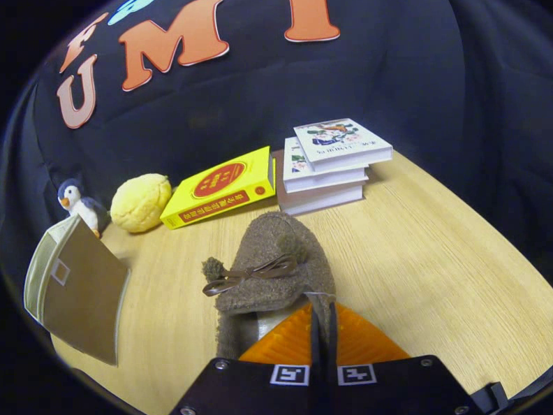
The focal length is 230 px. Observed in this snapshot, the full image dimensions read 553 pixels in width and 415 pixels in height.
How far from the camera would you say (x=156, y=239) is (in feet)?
1.55

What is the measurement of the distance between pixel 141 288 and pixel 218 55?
2.194 feet

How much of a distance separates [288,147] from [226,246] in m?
0.32

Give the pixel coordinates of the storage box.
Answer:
(77,289)

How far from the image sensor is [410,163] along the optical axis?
51.7 centimetres

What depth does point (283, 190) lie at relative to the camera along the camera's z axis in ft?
1.44

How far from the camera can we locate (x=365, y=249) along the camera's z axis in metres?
0.32

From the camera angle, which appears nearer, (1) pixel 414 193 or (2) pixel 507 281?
(2) pixel 507 281

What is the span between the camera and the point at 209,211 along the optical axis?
1.508 feet

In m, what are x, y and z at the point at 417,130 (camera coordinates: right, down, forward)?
(0.476, -0.317, 0.650)

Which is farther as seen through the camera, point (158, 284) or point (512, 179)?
point (512, 179)

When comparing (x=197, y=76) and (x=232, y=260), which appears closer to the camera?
(x=232, y=260)

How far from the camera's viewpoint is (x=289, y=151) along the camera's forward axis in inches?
20.73

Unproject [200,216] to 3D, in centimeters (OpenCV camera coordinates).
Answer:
(-16.1, 2.0, 46.7)

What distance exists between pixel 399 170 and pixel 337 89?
0.34 metres

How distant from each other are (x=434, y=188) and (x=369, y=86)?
439 millimetres

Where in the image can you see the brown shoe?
(270, 268)

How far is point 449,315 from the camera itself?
0.18 meters

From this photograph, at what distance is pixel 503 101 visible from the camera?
363 millimetres
